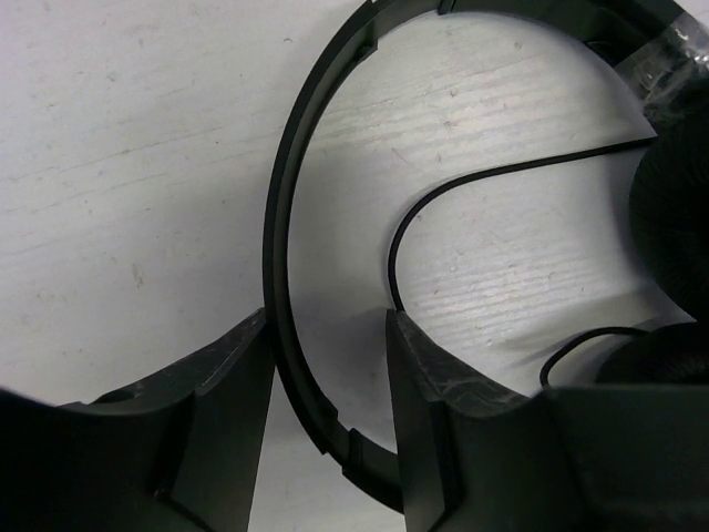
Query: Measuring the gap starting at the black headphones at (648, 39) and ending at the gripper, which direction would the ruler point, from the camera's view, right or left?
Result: left
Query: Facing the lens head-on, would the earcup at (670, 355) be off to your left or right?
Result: left
